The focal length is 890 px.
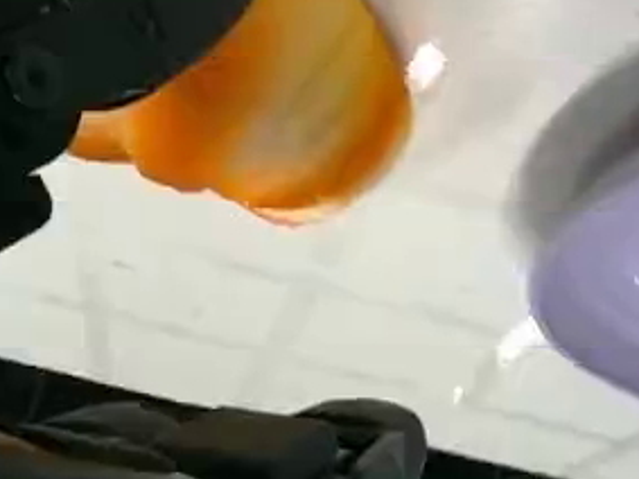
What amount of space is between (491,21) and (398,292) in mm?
147

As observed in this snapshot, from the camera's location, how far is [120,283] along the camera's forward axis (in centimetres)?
38.1

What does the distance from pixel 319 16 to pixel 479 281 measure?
6.00 inches

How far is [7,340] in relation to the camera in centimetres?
49.9

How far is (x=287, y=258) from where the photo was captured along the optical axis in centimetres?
32.5

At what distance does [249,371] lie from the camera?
45.3 centimetres

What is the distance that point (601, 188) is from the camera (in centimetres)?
20.7

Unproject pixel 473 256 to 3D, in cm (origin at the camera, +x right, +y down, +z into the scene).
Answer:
(5.0, 0.6, 29.6)

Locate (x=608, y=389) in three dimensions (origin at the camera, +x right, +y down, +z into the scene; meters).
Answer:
(0.119, 0.063, 0.374)

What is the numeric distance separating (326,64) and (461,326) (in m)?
0.184

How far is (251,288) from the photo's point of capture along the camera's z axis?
1.169 ft

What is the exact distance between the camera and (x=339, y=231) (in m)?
0.299

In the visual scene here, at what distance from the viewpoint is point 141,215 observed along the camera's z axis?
0.319 m

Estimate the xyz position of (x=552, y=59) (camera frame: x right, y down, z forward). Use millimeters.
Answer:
(52, -41, 208)

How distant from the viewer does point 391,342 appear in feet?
1.231
